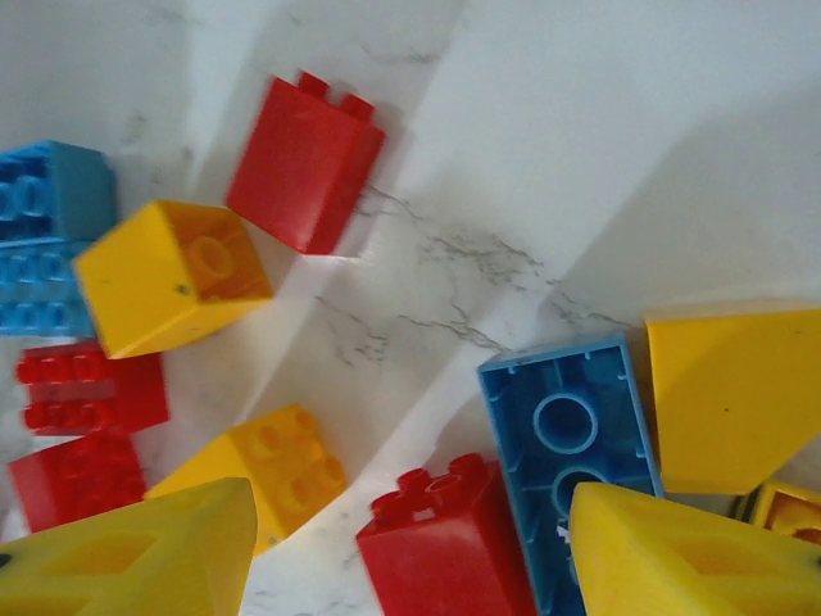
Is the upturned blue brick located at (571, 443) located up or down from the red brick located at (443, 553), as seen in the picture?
Up
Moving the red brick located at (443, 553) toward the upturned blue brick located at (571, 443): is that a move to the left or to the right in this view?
Right
